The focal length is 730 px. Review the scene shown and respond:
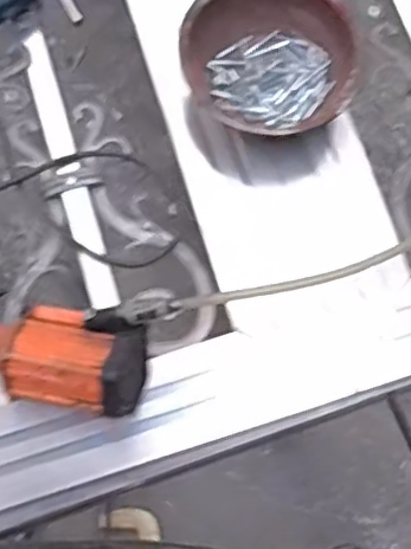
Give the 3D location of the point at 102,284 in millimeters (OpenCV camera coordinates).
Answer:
(-113, 11, 819)

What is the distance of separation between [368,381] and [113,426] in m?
0.27

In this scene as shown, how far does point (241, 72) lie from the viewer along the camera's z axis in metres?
0.84

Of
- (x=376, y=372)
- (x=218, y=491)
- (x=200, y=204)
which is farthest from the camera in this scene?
(x=218, y=491)

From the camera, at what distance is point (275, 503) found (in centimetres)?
131.2

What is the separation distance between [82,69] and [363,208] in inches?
37.38

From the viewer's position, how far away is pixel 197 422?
29.92 inches

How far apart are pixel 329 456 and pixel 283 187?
0.66 m

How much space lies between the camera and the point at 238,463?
131.7 cm

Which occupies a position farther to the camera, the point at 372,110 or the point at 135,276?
the point at 372,110

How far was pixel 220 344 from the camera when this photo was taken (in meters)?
0.78

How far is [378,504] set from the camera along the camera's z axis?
1.31 m

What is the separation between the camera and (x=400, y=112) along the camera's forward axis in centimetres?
89.8

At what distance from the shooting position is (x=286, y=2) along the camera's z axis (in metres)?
0.83

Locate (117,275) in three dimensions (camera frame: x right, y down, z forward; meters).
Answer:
(-0.097, 0.001, 0.825)

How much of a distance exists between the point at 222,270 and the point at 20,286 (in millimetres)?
226

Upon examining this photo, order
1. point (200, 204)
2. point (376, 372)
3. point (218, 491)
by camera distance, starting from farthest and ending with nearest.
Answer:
point (218, 491) > point (200, 204) > point (376, 372)

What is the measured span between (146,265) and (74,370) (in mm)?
172

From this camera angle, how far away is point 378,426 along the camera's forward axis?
4.406ft

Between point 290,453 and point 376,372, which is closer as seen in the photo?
point 376,372

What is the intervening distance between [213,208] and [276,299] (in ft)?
0.44

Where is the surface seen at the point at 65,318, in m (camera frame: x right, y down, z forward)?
(-0.137, 0.044, 0.735)

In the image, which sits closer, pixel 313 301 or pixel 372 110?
pixel 313 301
